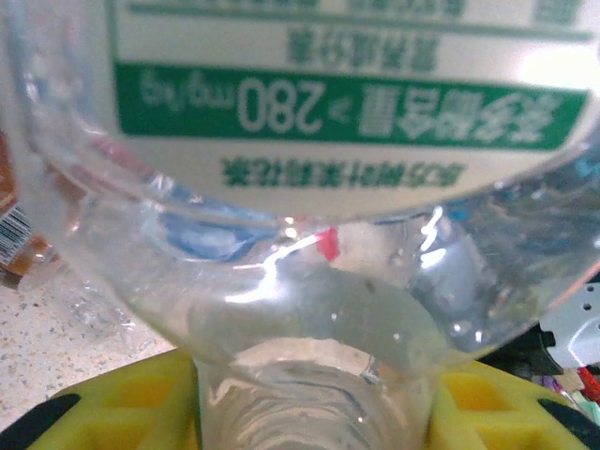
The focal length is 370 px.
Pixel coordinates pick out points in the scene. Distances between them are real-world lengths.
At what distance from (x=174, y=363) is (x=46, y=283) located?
183mm

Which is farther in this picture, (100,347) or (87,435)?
(100,347)

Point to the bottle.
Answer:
(319, 272)

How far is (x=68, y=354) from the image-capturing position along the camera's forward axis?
205 mm

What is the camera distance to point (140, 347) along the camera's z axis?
0.761 ft

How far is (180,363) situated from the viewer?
0.07m

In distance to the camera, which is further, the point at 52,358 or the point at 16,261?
the point at 52,358

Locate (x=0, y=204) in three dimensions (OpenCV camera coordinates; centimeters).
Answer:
(-13.4, -0.9, 16.2)

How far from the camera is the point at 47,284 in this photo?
210mm

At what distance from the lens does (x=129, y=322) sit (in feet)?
0.76

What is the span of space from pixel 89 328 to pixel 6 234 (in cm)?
8.3

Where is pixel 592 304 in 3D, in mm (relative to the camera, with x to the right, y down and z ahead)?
(245, 67, 303)

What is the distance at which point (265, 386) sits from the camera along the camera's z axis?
61 mm

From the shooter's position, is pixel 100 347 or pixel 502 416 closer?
pixel 502 416

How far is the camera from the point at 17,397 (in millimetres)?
185

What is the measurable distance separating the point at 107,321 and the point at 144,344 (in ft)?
0.09

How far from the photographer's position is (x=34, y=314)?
20.1 cm

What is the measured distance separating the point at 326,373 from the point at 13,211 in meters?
0.17
